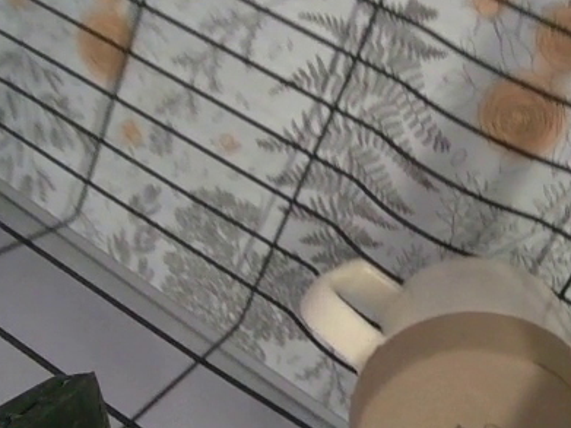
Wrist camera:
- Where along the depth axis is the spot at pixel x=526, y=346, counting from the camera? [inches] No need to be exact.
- 8 in
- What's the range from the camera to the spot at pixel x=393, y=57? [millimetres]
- 299 mm
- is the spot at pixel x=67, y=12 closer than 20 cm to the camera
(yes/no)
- No
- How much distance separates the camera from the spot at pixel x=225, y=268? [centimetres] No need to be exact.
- 38 cm
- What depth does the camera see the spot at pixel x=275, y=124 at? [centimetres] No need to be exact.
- 34 cm
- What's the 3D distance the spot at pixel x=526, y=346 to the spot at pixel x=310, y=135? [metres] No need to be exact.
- 0.17 m
